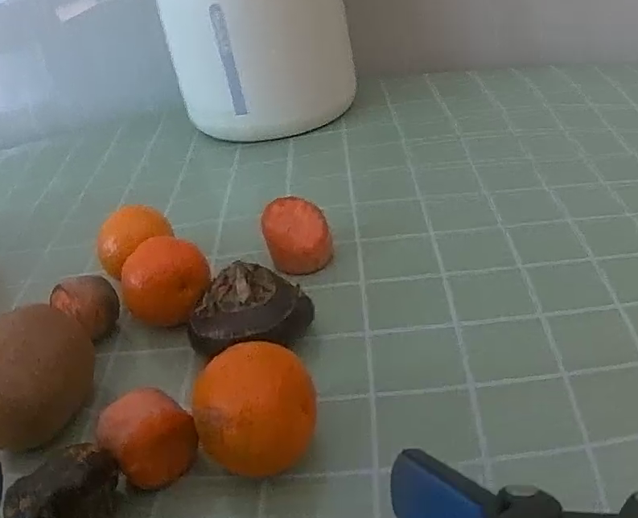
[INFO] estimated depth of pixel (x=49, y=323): 204 millimeters
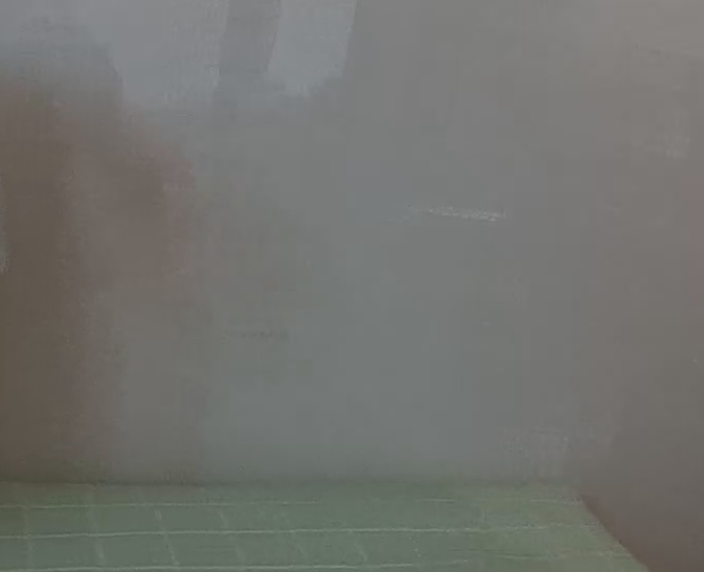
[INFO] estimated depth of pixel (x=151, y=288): 445 millimeters
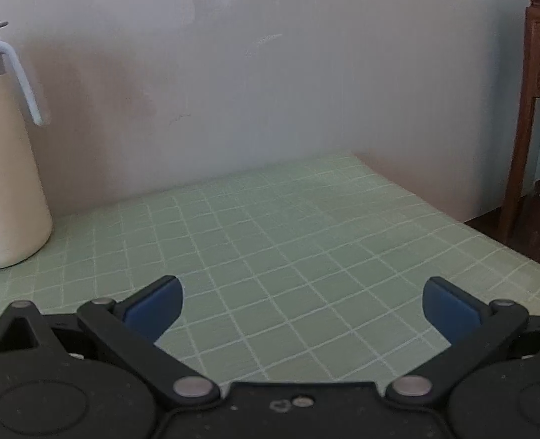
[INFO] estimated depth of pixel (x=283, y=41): 492 millimeters
